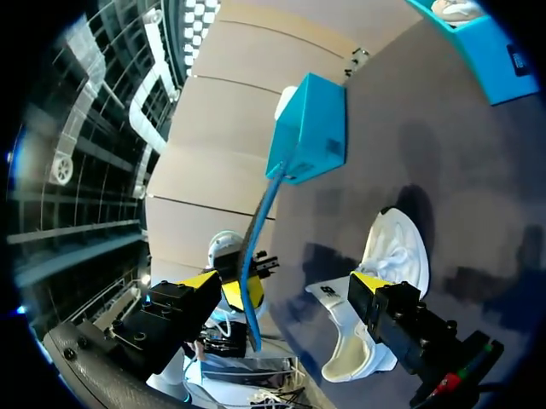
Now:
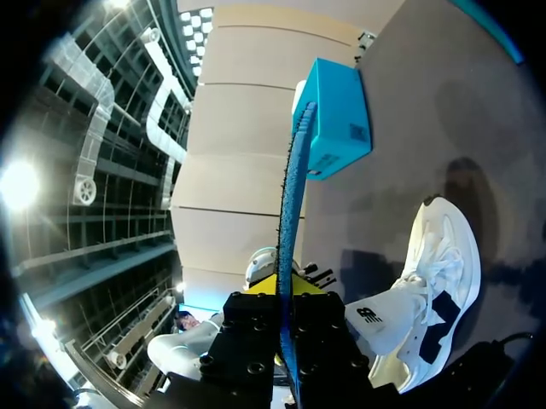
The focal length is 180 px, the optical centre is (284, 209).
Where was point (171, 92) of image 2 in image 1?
[160, 78]
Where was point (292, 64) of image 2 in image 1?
[283, 69]
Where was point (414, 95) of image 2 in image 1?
[389, 121]
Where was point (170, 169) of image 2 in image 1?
[146, 156]
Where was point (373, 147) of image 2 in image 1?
[345, 161]
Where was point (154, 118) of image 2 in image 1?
[139, 102]
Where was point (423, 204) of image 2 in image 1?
[380, 213]
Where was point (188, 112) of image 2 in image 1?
[171, 101]
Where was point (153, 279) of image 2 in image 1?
[120, 269]
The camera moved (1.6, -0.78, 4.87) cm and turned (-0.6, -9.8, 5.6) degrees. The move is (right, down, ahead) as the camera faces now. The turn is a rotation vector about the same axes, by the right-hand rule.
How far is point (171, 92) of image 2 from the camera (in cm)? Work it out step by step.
In image 1: (160, 78)
Lens distortion: too large to triangulate
Depth by eye ≈ 411.3 cm
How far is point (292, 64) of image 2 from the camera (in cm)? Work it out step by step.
In image 1: (283, 69)
Lens distortion: too large to triangulate
Depth by eye ≈ 151.3 cm
